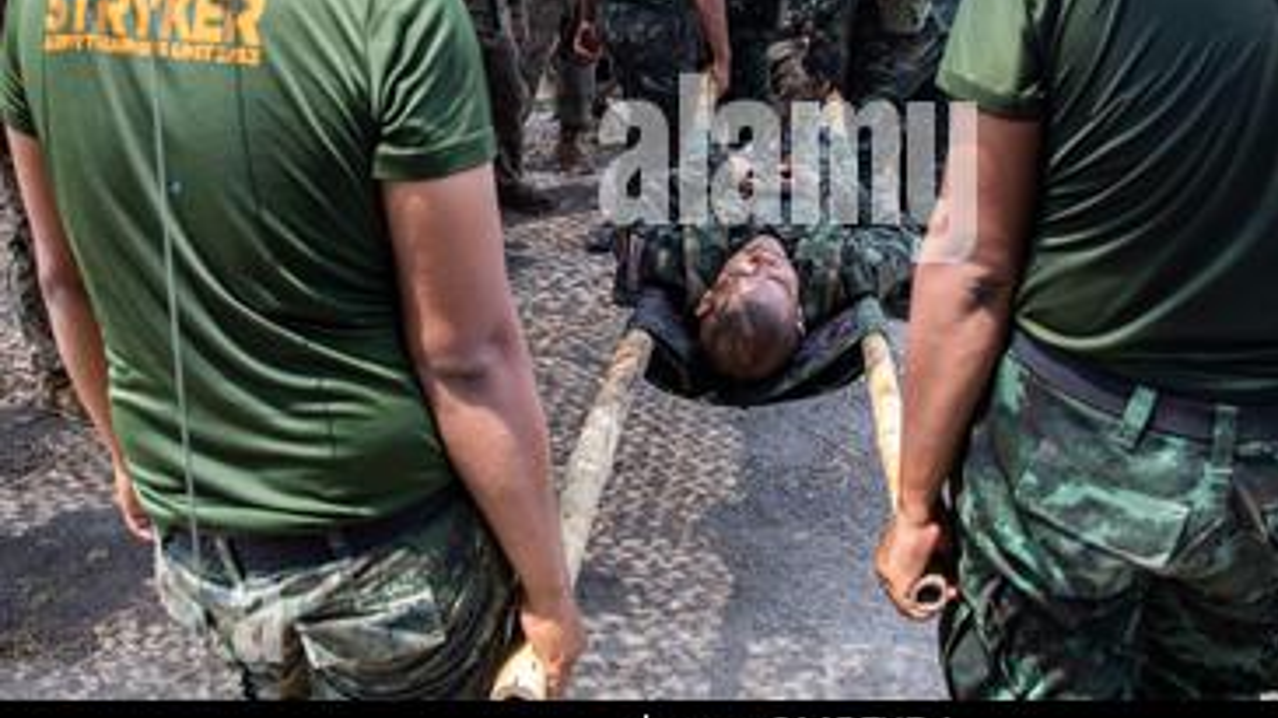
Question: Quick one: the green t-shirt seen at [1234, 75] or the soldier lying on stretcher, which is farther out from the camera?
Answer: the soldier lying on stretcher

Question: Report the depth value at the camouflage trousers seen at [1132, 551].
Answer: 168 centimeters

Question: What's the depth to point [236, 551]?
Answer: 165 centimeters

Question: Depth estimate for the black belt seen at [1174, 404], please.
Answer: 167 centimeters

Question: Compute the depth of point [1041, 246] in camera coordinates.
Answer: 172 centimeters

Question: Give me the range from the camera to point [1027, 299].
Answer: 173 centimeters

